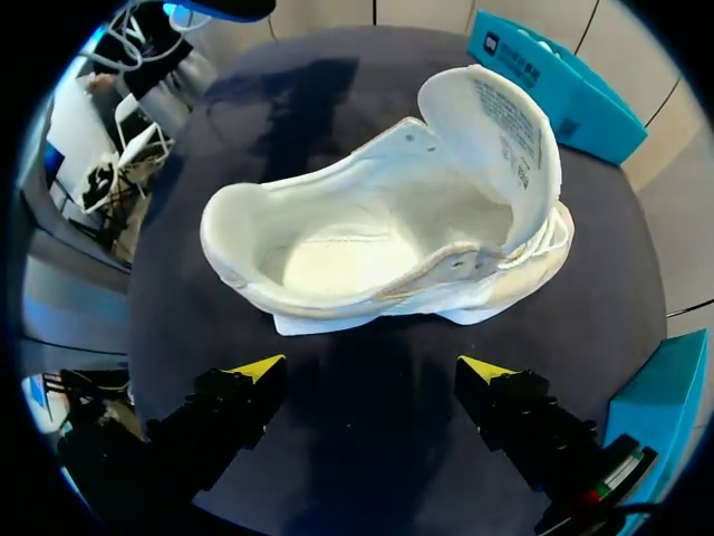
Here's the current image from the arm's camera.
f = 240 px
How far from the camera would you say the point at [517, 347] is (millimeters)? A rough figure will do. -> 182 mm.
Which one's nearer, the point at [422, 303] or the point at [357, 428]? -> The point at [422, 303].
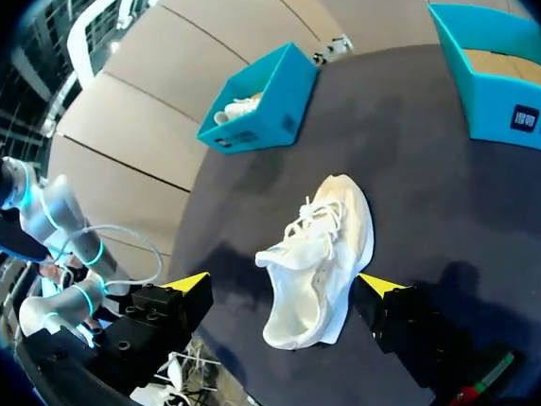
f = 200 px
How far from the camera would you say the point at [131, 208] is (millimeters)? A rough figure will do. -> 1393 mm.
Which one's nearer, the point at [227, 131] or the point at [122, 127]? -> The point at [227, 131].
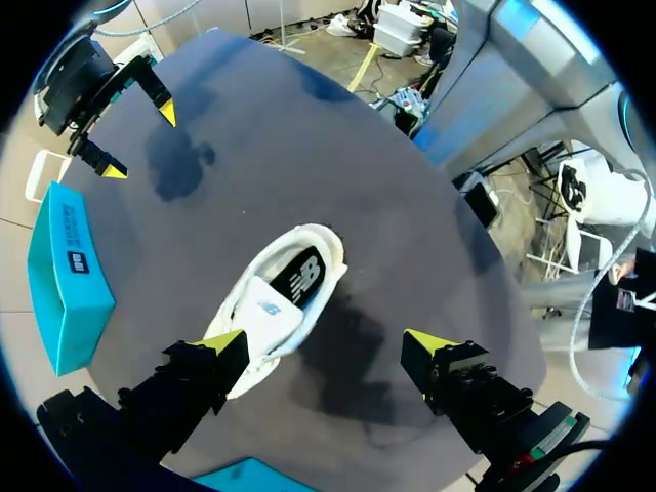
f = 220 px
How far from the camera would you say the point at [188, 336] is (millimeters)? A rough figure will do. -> 282 mm.
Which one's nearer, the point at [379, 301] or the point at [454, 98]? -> The point at [379, 301].
